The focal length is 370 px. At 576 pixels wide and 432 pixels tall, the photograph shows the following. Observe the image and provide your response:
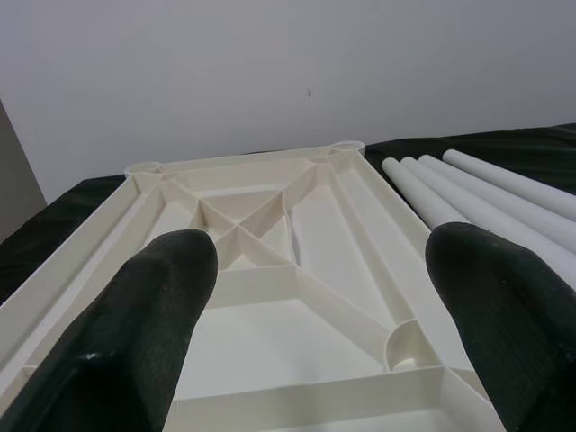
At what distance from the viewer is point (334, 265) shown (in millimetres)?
328

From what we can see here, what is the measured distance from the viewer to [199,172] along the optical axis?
1.844 feet

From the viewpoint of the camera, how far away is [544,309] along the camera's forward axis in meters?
0.06

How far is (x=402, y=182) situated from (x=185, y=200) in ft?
0.99

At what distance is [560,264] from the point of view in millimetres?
282

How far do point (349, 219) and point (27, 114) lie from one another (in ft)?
2.04

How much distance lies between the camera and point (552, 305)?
0.199ft

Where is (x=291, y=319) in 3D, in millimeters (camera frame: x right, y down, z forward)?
(-2, 77, 272)

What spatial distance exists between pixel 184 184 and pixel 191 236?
480 millimetres

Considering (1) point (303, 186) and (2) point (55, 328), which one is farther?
(1) point (303, 186)

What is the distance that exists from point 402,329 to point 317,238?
17.0 centimetres

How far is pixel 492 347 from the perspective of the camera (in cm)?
7.4

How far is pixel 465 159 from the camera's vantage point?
1.753ft

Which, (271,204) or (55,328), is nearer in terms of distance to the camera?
(55,328)

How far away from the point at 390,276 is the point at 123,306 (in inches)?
10.06

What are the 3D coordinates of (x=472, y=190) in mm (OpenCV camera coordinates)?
(225, -34, 447)

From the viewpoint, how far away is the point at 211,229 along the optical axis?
1.372 feet

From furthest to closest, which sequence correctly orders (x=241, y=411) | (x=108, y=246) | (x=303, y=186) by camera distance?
(x=303, y=186) → (x=108, y=246) → (x=241, y=411)

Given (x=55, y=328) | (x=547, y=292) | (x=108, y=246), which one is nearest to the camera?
(x=547, y=292)

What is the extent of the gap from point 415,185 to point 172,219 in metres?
0.32

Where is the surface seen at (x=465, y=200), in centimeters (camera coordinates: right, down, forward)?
(20.0, -2.0, 41.5)

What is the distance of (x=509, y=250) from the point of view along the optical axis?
0.08 meters

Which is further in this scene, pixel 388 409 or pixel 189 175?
pixel 189 175
